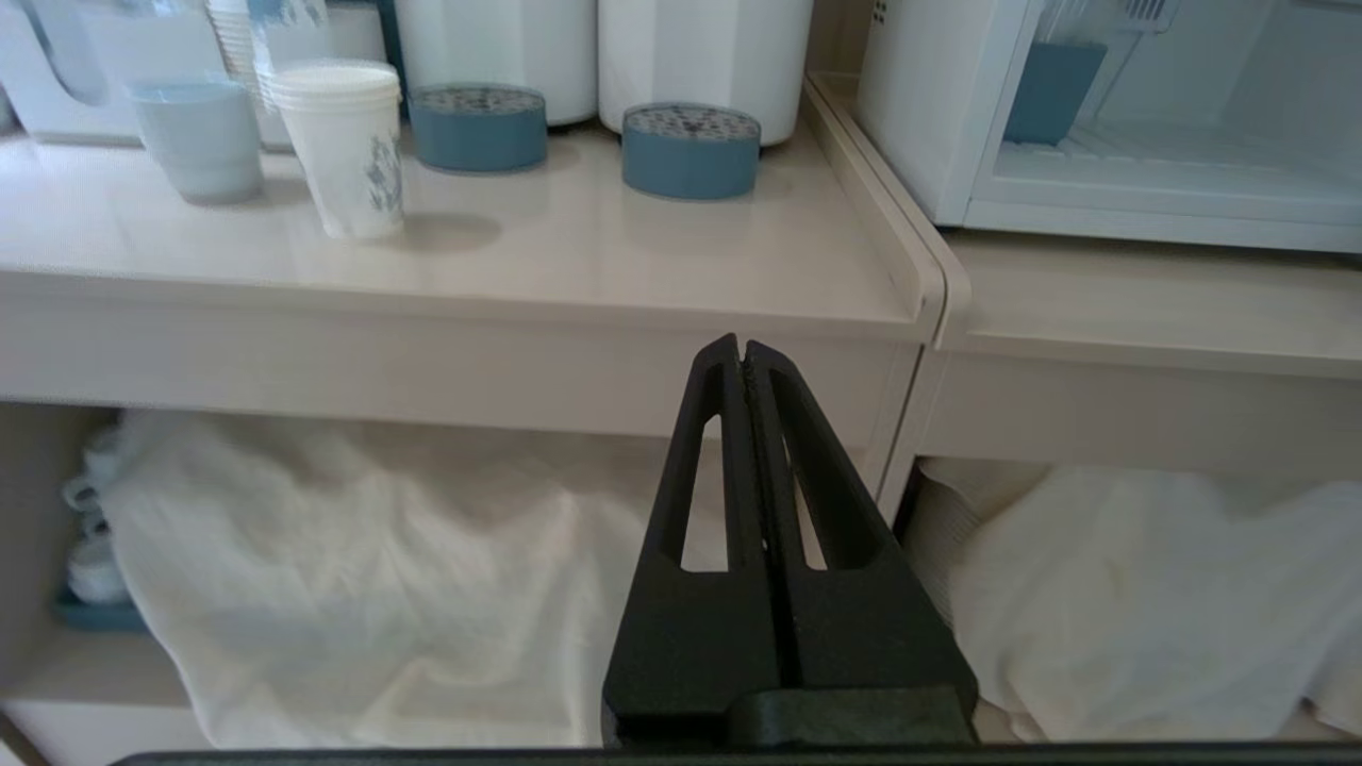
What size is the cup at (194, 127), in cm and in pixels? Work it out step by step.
Real span ~ 9.2 cm
Endpoints: (191, 79), (201, 203)
Span in the image = sqrt((201 - 191)**2 + (203 - 79)**2) = 124 px
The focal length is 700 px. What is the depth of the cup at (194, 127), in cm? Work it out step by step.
Distance from the camera = focal length * real span / span in the image = 700 * 9.2 / 124 = 51.9 cm
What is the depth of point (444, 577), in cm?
69.1
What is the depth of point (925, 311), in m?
0.410
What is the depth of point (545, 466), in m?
0.694
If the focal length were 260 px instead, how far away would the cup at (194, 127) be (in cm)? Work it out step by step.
Distance from the camera = focal length * real span / span in the image = 260 * 9.2 / 124 = 19.3 cm
